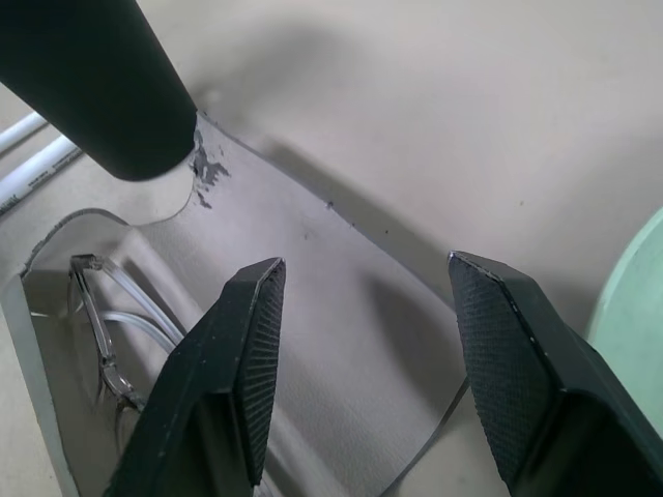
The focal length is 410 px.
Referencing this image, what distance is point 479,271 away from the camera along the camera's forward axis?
0.273 feet

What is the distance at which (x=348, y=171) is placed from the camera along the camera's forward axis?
0.178 m

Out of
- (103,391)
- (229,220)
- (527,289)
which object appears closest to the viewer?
(527,289)

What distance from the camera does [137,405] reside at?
0.143 metres

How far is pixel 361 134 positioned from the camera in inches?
7.46

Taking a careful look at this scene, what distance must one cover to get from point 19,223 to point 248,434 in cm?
23.0

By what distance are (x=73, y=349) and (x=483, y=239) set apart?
15.5 centimetres

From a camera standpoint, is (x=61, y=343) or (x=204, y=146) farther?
(x=204, y=146)

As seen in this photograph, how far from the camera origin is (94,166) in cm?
23.4

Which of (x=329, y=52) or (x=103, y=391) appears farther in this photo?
(x=329, y=52)

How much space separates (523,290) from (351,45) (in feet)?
0.644

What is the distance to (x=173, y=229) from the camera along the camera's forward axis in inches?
7.40

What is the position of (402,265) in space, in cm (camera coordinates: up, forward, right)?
(-0.7, 14.5, 2.6)

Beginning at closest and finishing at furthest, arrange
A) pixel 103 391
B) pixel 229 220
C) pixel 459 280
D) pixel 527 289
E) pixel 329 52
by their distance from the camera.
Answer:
pixel 527 289 → pixel 459 280 → pixel 103 391 → pixel 229 220 → pixel 329 52

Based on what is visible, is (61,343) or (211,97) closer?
(61,343)

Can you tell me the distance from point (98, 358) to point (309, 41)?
198mm

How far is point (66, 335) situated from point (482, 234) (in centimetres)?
15.8

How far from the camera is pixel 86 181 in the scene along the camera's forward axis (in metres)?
0.229

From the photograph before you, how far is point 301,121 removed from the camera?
20.5cm

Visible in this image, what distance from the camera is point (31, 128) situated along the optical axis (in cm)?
26.3

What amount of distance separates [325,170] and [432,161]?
0.149 feet

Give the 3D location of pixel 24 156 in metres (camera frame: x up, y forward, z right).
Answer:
(0.056, 0.255, -0.189)

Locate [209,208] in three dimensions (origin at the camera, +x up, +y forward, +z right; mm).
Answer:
(17, 188, -54)
